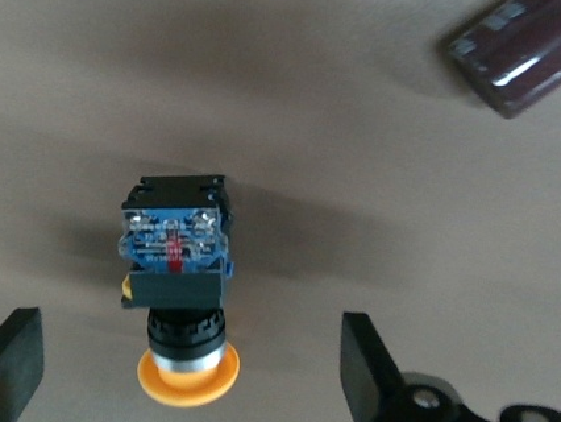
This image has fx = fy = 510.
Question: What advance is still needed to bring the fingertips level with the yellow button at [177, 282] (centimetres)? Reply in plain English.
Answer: The approach-axis offset between the TCP and the yellow button at [177, 282] is 1.3 cm.

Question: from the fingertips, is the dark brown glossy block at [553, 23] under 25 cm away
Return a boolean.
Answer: true

